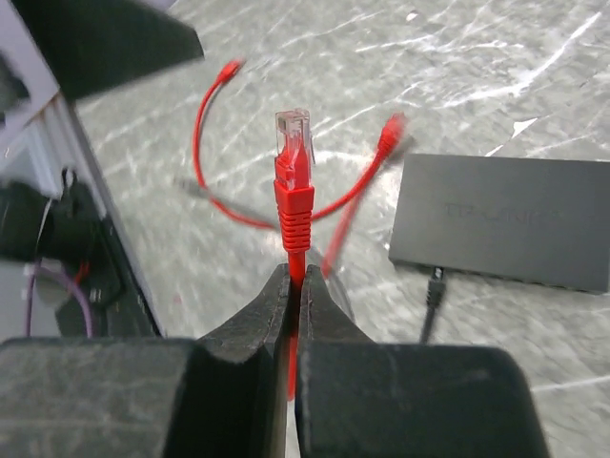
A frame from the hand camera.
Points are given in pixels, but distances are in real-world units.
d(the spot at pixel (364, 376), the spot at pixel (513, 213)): 307 millimeters
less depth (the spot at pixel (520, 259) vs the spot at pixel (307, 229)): the spot at pixel (307, 229)
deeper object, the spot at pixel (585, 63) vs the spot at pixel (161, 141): the spot at pixel (161, 141)
